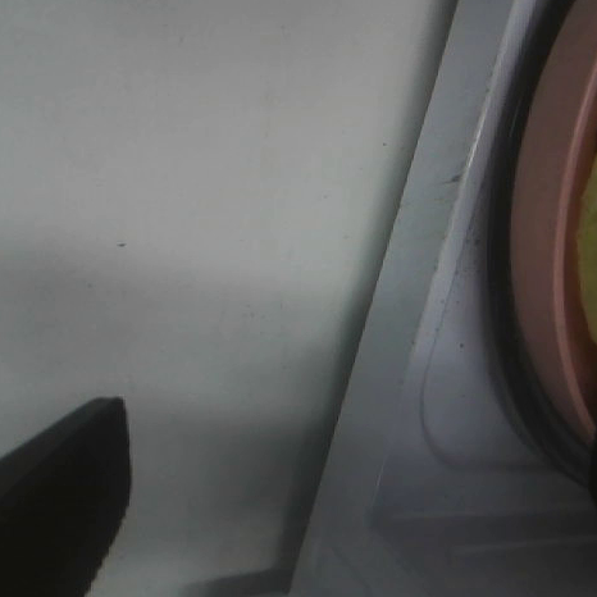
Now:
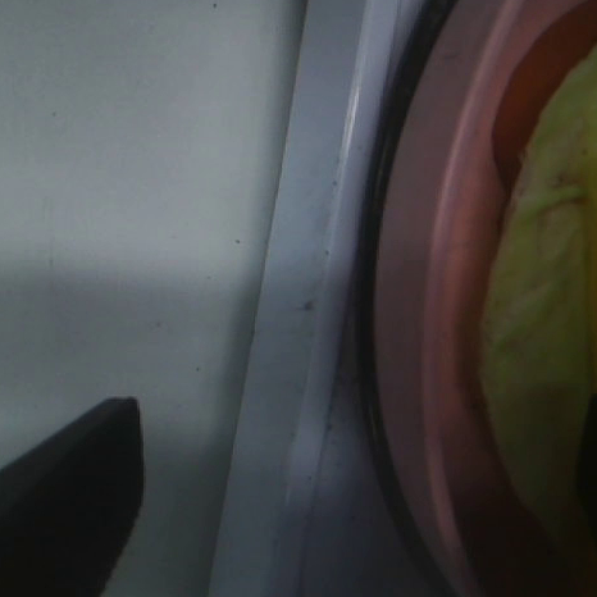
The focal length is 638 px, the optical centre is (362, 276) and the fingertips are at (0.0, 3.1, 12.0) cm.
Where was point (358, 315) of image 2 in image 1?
[491, 187]
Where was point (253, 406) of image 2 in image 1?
[399, 256]
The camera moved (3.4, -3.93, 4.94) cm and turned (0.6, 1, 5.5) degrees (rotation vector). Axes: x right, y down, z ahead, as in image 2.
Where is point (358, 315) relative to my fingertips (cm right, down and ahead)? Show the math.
Match in image 1: (491, 187)
Lens distortion: small
With the camera's turn undone = (491, 187) rotated by (-0.6, -1, -5.5) degrees = (471, 183)
Parallax in y = 183 − 315 = -132 px
Pixels from centre = 183 − 276 = -93 px
Depth = (focal length × move down − pixels from centre × move ahead) / parallax = (638 × (-3.93) − (-93) × 4.94) / (-132) = (-2507.34 − (-459.42)) / (-132) = -2047.92 / (-132) = 15.5 cm
Right of the camera = (x − centre x) × depth / focal length = (358 − 362) × 15.5 / 638 = -0.1 cm
Down from the camera = (y − centre y) × depth / focal length = (315 − 276) × 15.5 / 638 = 0.9 cm
From the fingertips = (right, down, depth) − fingertips = (-0.1, 0.9, 15.5) − (0.0, 3.1, 12.0) = (-0.1, -2.2, 3.5) cm
Would the fingertips close on that exact spot? no
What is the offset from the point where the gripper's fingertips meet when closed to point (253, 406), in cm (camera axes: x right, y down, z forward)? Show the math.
Match in image 1: (399, 256)
Lens distortion: small
With the camera's turn undone = (399, 256) rotated by (-0.6, -1, -5.5) degrees = (386, 260)
Parallax in y = 260 − 406 = -146 px
Pixels from centre = 260 − 276 = -16 px
Depth = (focal length × move down − pixels from centre × move ahead) / parallax = (638 × (-3.93) − (-16) × 4.94) / (-146) = (-2507.34 − (-79.04)) / (-146) = -2428.3 / (-146) = 16.6 cm
Right of the camera = (x − centre x) × depth / focal length = (253 − 362) × 16.6 / 638 = -2.8 cm
Down from the camera = (y − centre y) × depth / focal length = (406 − 276) × 16.6 / 638 = 3.4 cm
From the fingertips = (right, down, depth) − fingertips = (-2.8, 3.4, 16.6) − (0.0, 3.1, 12.0) = (-2.8, 0.3, 4.6) cm
Would the fingertips close on that exact spot? no
